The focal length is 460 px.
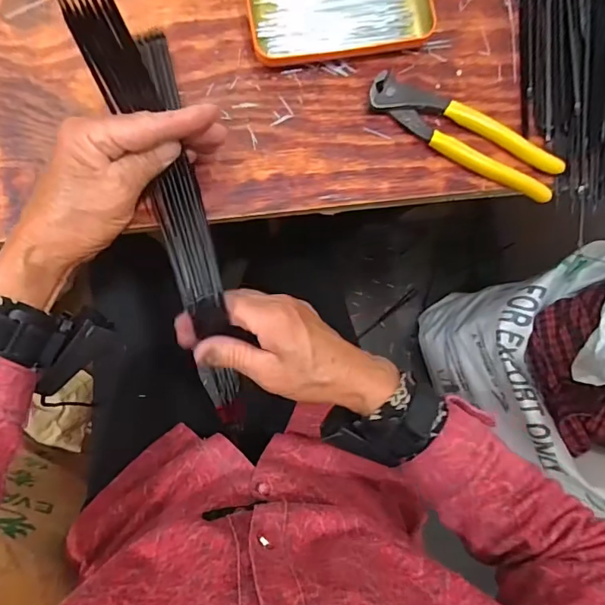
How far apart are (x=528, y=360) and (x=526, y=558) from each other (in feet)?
1.84

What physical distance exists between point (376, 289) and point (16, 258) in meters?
0.96

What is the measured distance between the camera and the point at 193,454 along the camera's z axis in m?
0.46

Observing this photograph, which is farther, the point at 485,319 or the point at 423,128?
the point at 485,319

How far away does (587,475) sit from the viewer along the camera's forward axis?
75.1 cm

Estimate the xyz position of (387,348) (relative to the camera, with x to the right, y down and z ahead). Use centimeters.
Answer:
(21.3, 12.0, 117.7)

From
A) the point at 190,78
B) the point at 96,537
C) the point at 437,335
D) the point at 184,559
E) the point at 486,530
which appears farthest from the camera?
the point at 437,335

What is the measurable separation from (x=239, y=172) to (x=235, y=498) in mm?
279

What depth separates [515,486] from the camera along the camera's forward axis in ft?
1.06

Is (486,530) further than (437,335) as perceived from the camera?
No

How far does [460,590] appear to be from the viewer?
0.26 m

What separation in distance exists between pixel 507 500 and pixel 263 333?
206 millimetres

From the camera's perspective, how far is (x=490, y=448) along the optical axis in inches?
13.01

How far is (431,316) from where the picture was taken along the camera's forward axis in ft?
3.59

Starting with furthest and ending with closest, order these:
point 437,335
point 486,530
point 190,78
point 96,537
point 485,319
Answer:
point 437,335, point 485,319, point 96,537, point 190,78, point 486,530

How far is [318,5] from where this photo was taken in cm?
40.1

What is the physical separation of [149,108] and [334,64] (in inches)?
6.71

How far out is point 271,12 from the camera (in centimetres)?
39.7

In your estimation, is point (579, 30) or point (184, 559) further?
point (579, 30)

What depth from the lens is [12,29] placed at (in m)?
0.37

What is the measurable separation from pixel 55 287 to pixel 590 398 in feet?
2.59

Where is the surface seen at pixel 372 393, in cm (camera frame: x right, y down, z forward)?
(4.9, 6.6, 32.9)

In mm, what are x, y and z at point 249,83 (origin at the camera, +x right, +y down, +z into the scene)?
(-44, -174, 386)
